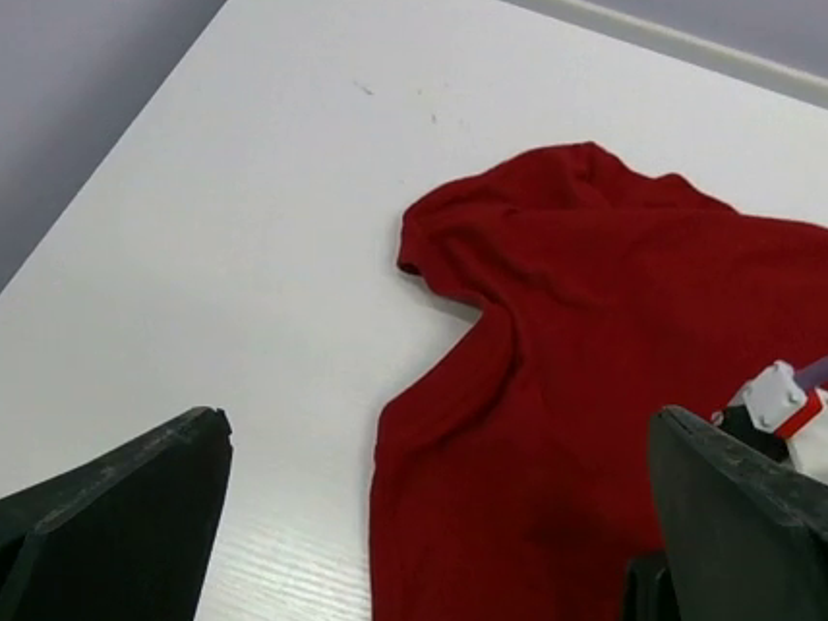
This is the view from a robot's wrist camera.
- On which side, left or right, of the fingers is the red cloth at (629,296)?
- Right
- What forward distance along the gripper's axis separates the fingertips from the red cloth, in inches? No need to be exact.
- 9 in
